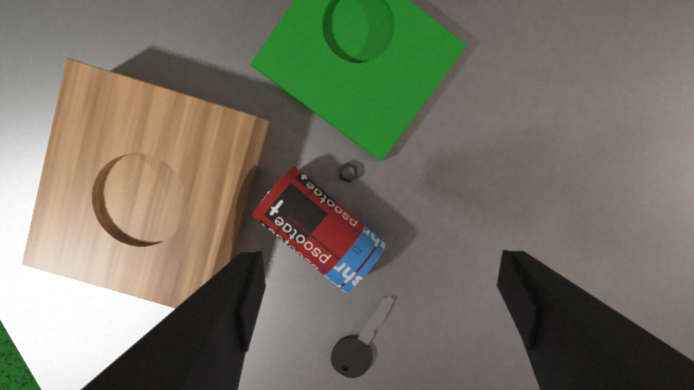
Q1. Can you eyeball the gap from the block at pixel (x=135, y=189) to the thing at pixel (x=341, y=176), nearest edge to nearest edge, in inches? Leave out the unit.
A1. 1.7

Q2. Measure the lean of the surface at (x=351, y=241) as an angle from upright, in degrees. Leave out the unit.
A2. 61

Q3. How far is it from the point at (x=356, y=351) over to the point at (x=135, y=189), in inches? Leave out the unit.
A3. 5.6

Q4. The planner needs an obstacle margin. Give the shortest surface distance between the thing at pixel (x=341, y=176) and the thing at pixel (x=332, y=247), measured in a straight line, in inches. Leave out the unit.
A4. 0.5

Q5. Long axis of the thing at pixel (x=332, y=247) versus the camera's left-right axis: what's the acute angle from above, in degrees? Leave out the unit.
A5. 41

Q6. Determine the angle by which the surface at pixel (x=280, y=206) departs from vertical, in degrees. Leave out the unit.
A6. 87

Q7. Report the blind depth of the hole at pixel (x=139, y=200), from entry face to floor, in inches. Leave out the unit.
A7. 0.2

